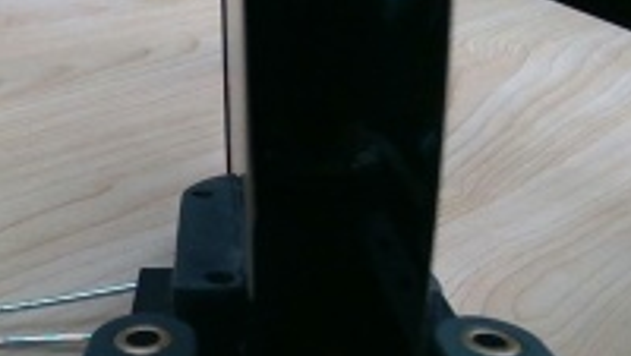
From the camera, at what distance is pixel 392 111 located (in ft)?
0.185

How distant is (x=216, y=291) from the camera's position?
0.268 feet

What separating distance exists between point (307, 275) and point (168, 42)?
326 millimetres

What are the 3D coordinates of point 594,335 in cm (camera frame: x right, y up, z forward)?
(9.3, -5.3, 24.6)

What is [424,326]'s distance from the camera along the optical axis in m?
0.065

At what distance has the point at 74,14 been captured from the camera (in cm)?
37.0

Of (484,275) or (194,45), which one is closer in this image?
(484,275)

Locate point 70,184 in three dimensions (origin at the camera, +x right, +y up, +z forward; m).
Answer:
(-0.090, -0.002, 0.244)

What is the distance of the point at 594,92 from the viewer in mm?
438

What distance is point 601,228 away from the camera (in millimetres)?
306

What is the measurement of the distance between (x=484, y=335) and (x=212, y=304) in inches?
1.23

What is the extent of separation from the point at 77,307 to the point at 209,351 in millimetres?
129

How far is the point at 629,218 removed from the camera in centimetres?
31.9

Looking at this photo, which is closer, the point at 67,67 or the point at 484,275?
the point at 484,275

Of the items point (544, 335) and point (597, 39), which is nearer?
point (544, 335)

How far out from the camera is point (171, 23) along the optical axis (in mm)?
389

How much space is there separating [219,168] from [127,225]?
0.054 metres

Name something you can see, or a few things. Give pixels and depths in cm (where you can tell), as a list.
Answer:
- tray (339, 133): 5.6 cm
- bent wire clip (33, 307)
